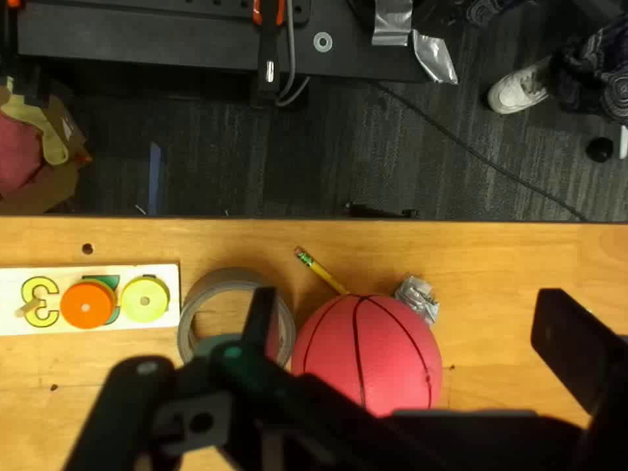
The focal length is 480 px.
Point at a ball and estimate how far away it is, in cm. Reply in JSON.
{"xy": [366, 347], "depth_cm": 33.5}
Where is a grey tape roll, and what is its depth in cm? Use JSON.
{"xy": [226, 280], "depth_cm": 37.6}
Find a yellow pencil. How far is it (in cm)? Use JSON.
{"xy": [305, 257], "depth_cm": 41.9}
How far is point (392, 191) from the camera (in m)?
1.37
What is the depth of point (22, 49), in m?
0.43
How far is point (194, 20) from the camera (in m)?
0.46
